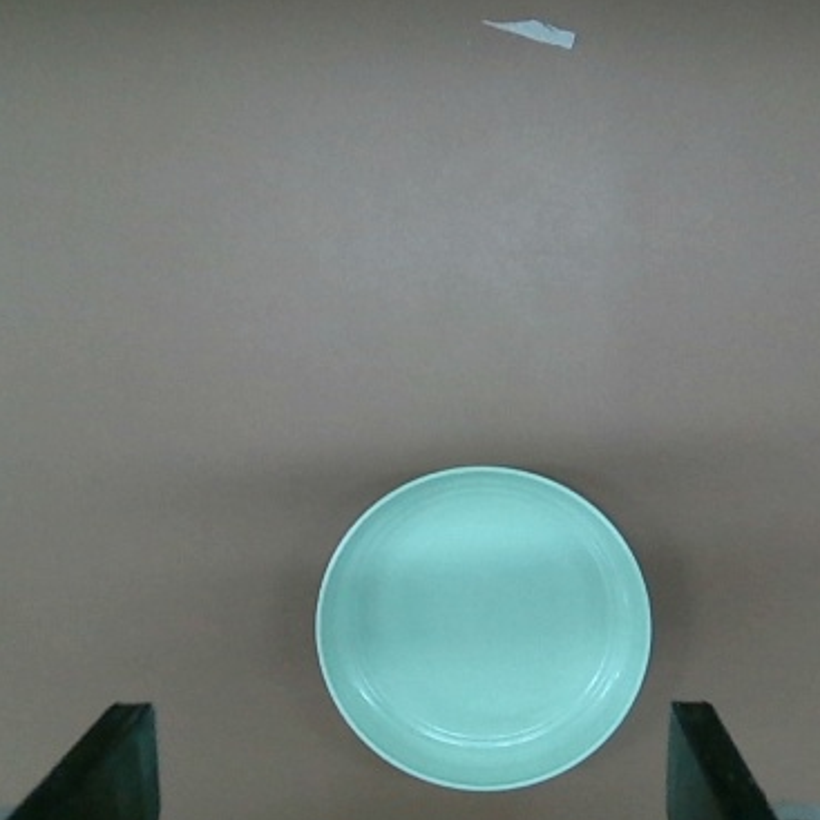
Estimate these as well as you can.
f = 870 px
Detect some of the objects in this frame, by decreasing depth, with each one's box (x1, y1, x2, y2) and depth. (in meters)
light blue round object: [315, 467, 650, 791]; 0.529 m
white paper scrap: [483, 20, 576, 51]; 0.507 m

